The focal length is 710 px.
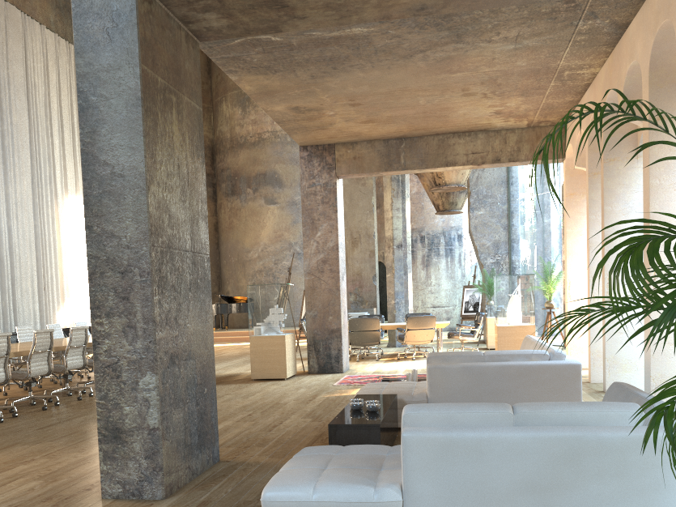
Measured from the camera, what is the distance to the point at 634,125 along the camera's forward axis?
8749 millimetres

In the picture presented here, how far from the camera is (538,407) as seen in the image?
329cm

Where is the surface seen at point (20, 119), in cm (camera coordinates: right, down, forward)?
(-778, -326, 1779)

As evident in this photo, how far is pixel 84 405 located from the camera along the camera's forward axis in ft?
29.7

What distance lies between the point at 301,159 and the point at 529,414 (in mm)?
9448

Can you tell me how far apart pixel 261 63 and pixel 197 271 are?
3.55 meters

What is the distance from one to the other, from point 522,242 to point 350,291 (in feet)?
87.4

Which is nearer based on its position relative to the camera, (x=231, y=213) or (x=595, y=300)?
(x=595, y=300)

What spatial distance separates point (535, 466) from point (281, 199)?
23452 mm

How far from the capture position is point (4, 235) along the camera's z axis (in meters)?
16.6

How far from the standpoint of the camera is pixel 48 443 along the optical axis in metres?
6.47

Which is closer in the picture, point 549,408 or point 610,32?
point 549,408

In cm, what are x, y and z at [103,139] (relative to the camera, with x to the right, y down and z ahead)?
(-149, -71, 459)

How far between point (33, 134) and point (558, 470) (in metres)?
17.8

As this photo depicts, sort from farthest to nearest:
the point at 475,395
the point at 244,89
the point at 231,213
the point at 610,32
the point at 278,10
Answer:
the point at 231,213, the point at 244,89, the point at 610,32, the point at 475,395, the point at 278,10

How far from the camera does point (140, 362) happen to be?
4468mm

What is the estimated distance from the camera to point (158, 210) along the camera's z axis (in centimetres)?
466

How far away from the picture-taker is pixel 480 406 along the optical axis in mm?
3341

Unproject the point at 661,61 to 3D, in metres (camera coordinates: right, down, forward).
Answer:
(2.89, -1.69, 6.79)

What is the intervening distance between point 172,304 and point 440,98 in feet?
20.0

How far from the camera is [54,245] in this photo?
18.7 meters

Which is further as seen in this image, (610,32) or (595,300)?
(595,300)

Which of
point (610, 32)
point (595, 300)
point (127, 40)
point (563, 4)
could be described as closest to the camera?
point (127, 40)
